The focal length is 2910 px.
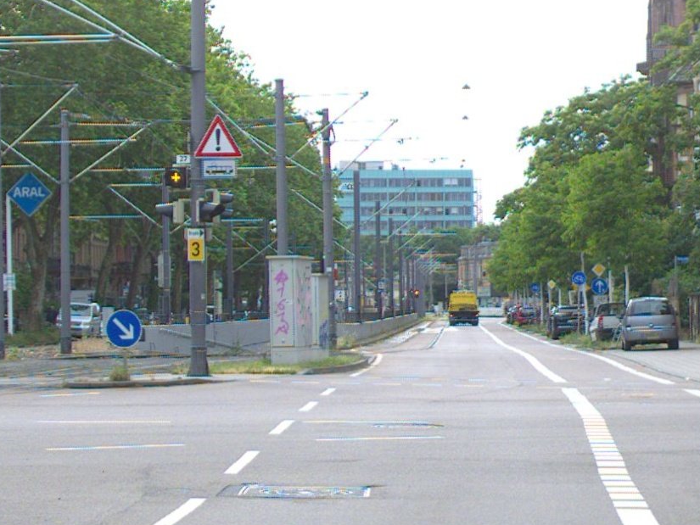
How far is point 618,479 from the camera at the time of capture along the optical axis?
24.3 metres

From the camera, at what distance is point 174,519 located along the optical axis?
19.5 m

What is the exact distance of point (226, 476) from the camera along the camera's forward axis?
2432 centimetres

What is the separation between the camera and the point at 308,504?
21.5 metres

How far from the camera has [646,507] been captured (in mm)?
21558

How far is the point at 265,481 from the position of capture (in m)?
23.5
